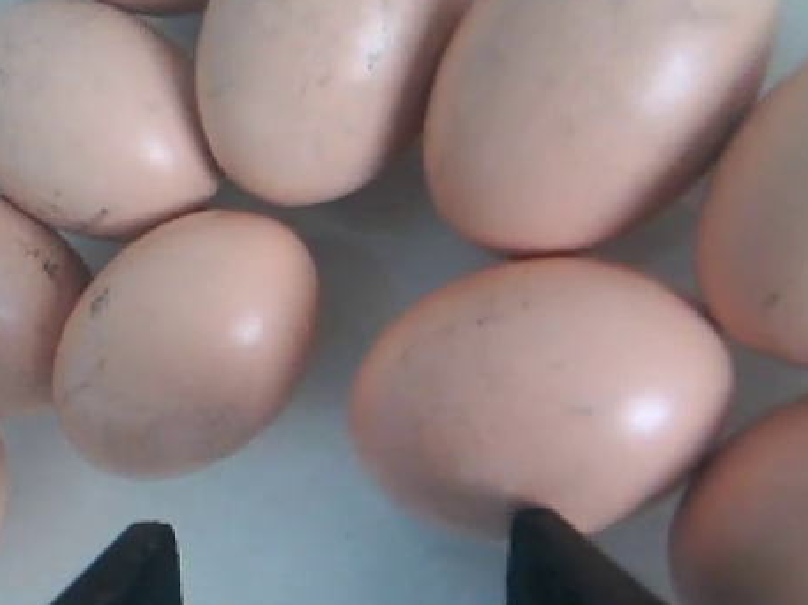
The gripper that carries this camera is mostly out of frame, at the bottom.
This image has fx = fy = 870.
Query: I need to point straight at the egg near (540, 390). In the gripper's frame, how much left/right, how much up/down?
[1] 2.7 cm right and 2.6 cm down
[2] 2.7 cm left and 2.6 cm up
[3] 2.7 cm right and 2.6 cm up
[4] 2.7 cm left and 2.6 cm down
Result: 3
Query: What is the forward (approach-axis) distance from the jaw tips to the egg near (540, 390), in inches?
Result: 0.3 in
